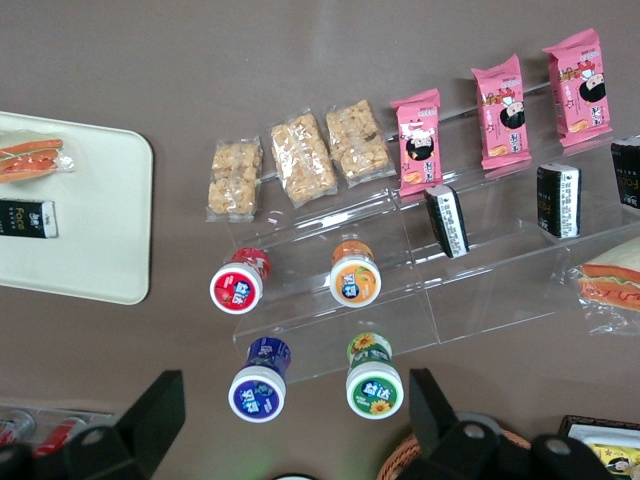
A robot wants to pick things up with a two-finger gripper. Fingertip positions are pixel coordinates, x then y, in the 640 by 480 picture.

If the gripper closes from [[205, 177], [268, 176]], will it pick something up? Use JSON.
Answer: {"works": true}

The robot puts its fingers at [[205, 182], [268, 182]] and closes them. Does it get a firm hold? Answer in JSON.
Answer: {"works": true}

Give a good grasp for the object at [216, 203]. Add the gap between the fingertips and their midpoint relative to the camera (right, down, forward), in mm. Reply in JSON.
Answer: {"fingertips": [[207, 177], [267, 182]], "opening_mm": 84, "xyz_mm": [-120, -84, 529]}

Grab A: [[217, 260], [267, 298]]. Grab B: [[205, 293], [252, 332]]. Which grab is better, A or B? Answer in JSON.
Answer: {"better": "A", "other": "slips"}

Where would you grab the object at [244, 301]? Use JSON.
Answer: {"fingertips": [[214, 262], [269, 299]]}

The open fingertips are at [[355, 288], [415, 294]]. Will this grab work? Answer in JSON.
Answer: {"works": false, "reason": "finger_hits_object"}

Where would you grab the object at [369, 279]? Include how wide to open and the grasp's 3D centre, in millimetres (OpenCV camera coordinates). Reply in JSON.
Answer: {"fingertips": [[320, 277], [386, 272]], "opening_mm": 74, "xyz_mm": [33, 39, 435]}

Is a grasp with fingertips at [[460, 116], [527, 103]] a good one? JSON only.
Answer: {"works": true}

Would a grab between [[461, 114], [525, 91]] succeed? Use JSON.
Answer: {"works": true}

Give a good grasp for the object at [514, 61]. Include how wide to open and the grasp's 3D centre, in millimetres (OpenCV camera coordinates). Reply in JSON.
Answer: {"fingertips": [[464, 140], [527, 116]], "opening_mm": 81, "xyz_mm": [218, -142, 486]}

